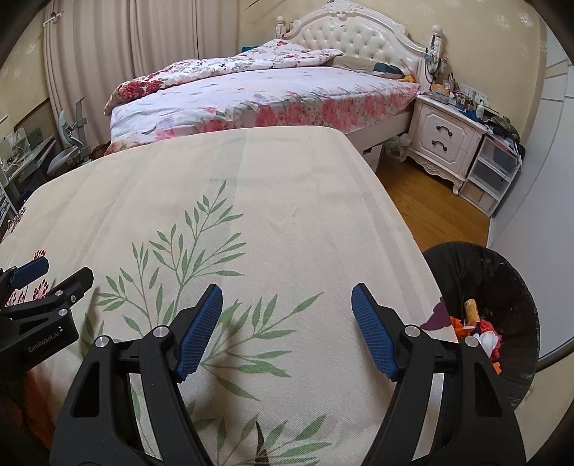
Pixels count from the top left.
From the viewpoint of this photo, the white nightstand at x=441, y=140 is 113.3 cm away.
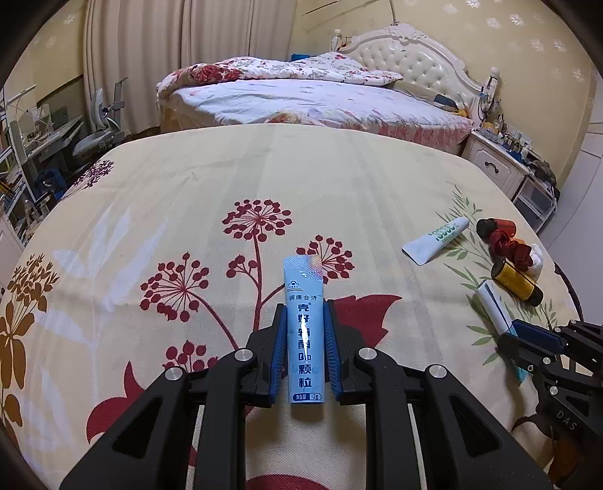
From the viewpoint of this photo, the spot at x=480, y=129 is 120.7 cm away.
